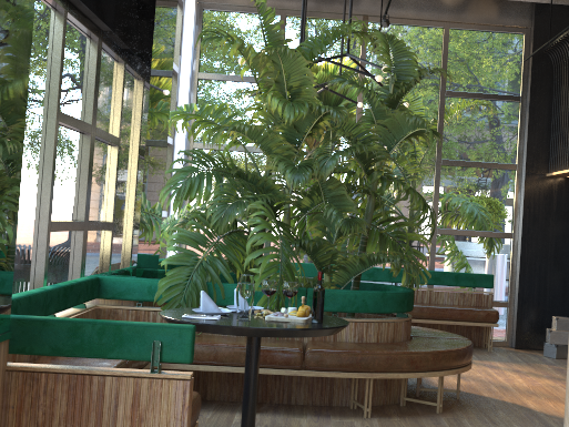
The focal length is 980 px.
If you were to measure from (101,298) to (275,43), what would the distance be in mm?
2529

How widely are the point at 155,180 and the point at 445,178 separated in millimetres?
4622

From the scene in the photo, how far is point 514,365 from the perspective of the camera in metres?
9.85

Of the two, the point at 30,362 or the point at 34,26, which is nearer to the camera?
the point at 30,362

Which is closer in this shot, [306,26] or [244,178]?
[244,178]

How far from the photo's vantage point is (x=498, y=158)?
37.7 feet

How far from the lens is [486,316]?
10812mm

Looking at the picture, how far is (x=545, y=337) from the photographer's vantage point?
11230mm

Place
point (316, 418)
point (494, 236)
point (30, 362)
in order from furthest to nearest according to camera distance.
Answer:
1. point (494, 236)
2. point (316, 418)
3. point (30, 362)

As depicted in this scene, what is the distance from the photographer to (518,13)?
11395 millimetres

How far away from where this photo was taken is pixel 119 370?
4.36 meters

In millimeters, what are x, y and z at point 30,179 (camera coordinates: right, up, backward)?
(-1510, 209, -6069)

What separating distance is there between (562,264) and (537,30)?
2.76 metres

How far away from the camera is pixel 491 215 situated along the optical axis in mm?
11491

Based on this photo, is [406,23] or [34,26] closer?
[34,26]

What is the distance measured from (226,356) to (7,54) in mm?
3173

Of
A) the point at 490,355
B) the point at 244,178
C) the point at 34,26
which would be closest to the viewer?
the point at 34,26

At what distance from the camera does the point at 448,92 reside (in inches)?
451

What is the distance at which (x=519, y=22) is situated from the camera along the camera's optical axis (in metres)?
11.4

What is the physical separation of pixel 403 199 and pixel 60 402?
4.46m

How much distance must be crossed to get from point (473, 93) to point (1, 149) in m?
8.17

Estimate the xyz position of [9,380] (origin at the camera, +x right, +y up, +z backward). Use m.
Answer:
(-1.16, -0.71, -4.34)

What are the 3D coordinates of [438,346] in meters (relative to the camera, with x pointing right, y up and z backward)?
(1.13, -0.98, -7.18)
